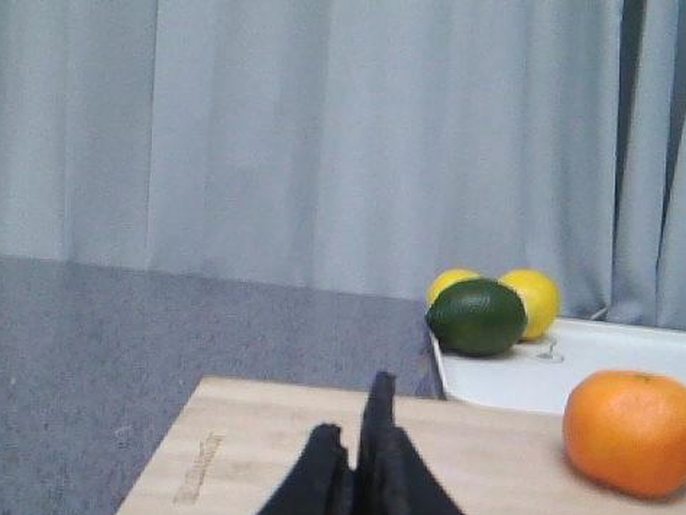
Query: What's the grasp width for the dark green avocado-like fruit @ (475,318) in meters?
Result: 0.076
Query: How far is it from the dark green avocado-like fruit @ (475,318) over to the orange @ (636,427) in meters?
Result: 0.241
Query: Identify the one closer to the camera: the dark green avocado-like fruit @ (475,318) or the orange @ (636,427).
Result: orange
